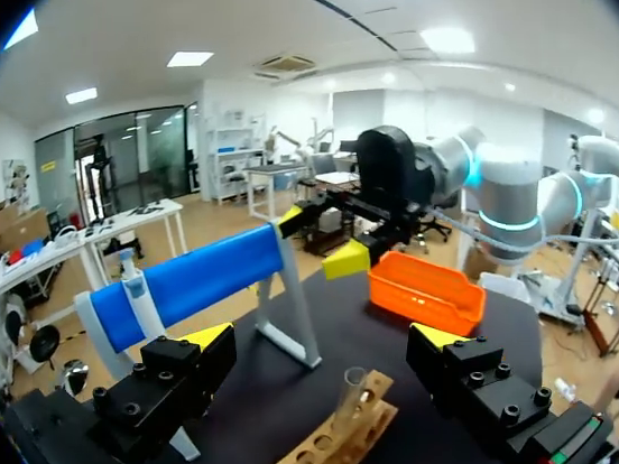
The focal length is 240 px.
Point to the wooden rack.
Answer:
[319, 457]

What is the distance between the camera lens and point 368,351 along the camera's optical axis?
425mm

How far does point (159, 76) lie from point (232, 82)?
1615 mm

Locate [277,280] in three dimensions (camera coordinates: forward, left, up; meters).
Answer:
(2.016, 0.277, -0.421)

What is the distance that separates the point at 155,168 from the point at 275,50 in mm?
3765

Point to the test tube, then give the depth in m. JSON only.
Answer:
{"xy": [350, 395], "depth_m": 0.176}

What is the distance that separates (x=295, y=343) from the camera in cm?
44.0

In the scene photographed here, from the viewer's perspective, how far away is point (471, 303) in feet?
1.612

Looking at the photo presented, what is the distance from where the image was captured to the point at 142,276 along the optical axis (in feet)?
0.654

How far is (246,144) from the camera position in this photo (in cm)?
478.3

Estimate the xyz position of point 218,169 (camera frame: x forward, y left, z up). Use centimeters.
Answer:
(418.2, 173.7, 118.6)

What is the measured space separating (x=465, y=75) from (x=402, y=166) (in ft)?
14.216

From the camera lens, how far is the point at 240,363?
15.65 inches

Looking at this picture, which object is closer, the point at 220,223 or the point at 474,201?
the point at 474,201

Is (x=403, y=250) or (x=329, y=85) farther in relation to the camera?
(x=329, y=85)

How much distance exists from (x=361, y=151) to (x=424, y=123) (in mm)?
5372

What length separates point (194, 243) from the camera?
273.8cm

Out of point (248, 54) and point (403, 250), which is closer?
point (403, 250)

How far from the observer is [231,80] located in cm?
406.3
